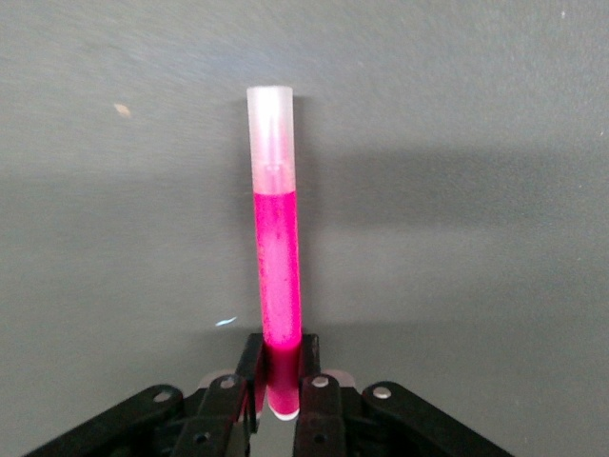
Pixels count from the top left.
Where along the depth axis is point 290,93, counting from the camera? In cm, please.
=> 12.2 centimetres
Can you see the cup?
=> No
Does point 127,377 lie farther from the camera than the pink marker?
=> Yes
